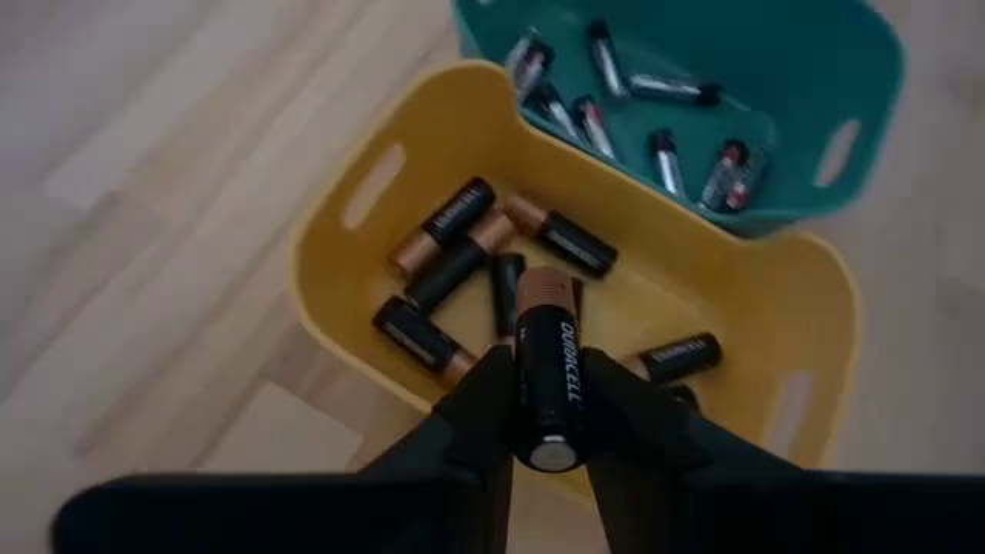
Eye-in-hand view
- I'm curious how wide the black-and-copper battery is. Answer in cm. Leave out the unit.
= 1.2
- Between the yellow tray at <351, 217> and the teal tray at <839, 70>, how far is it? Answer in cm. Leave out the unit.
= 20.1
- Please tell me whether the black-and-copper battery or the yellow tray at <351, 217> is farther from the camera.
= yellow tray
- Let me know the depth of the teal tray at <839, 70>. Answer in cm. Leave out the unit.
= 20.0
